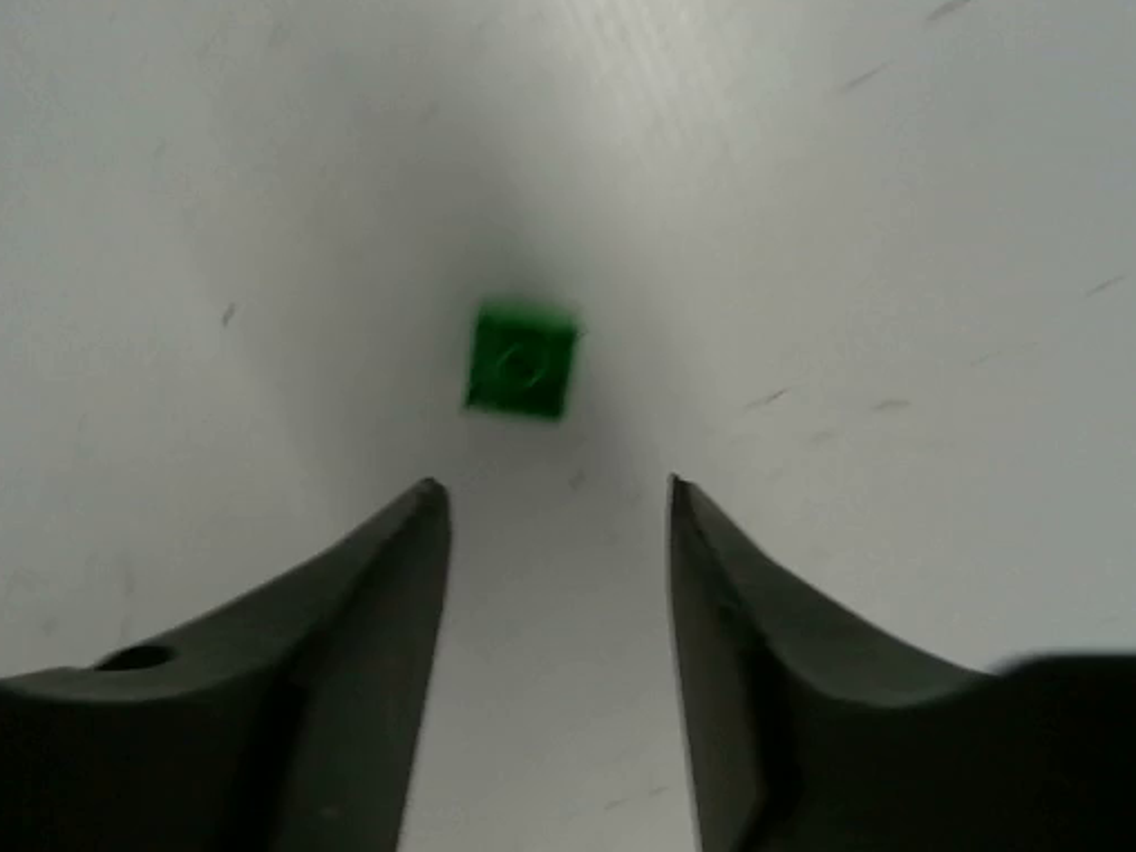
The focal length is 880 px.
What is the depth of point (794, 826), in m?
0.06
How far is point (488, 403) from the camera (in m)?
0.27
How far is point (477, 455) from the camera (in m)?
0.30
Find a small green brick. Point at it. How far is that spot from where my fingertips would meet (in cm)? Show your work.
Where the fingertips would meet: pixel (558, 497), depth ≈ 14.9 cm
Small green brick: pixel (524, 361), depth ≈ 26.8 cm
Ahead = object depth - fingertip depth = 26.8 - 14.9 = 11.9 cm
Right of the fingertips ≈ -1.5 cm
Down from the fingertips ≈ -2.8 cm
Straight-line distance = √(ahead² + right² + down²) = √(11.9² + (-1.5)² + (-2.8)²) = 12.3 cm
